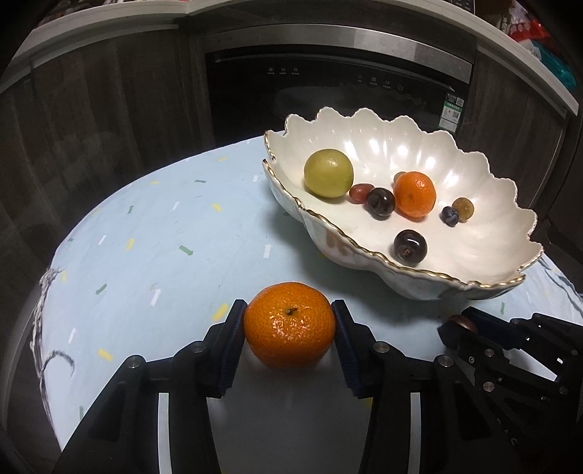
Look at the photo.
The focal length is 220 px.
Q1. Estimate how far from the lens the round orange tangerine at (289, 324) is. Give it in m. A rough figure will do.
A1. 0.09 m

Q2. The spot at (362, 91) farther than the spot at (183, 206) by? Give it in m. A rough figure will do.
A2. 0.13 m

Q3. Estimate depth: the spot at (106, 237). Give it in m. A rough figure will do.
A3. 0.19 m

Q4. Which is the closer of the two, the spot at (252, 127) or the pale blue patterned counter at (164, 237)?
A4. the pale blue patterned counter at (164, 237)

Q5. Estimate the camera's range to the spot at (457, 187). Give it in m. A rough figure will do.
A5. 0.22 m

